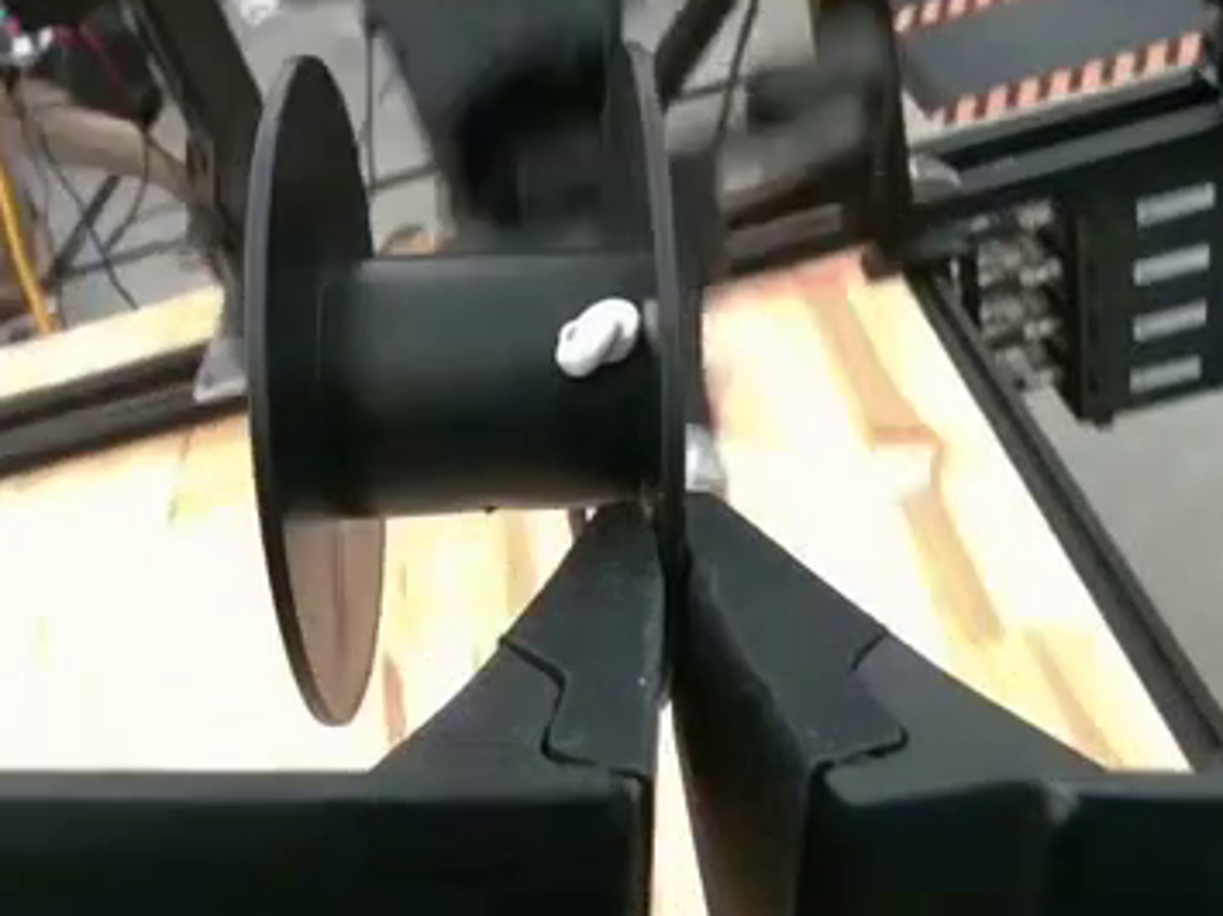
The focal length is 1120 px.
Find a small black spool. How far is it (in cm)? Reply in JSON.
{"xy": [418, 411], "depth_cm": 12.2}
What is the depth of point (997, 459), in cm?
51.8
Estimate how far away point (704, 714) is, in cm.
8.1
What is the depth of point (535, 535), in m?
0.565
